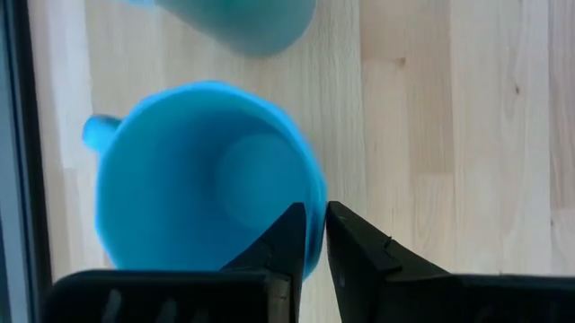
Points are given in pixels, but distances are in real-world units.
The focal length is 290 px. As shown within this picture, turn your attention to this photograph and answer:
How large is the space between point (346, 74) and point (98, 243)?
0.388m

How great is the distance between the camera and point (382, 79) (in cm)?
32.9

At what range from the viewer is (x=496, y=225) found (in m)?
0.318

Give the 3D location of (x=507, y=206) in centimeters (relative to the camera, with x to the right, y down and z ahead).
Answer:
(23.8, 4.7, 31.5)

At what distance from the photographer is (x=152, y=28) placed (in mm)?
366

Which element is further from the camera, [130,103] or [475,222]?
[130,103]

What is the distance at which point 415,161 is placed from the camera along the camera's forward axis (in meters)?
0.327

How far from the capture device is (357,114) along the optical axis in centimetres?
33.4

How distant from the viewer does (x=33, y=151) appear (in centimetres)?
38.9

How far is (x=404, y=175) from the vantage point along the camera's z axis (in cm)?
33.0

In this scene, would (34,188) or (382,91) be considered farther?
(34,188)

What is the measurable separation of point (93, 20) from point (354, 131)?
0.366m

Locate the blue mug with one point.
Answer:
[202,175]

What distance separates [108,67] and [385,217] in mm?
397

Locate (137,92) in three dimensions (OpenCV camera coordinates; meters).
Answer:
(-0.197, -0.092, 0.372)

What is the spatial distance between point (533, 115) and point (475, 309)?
36.9 cm

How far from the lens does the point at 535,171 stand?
1.019ft
